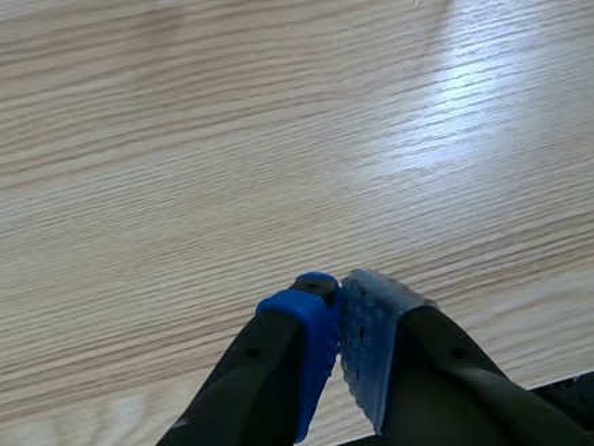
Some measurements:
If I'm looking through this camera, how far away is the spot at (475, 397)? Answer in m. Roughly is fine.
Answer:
0.08m.
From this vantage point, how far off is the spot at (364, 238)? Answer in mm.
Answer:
194mm.
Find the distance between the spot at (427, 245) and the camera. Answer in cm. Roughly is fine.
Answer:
19cm.
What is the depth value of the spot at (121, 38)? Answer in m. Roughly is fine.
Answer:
0.23m.
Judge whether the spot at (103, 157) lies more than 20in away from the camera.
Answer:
No.
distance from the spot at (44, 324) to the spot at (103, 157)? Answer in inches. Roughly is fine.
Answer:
3in.
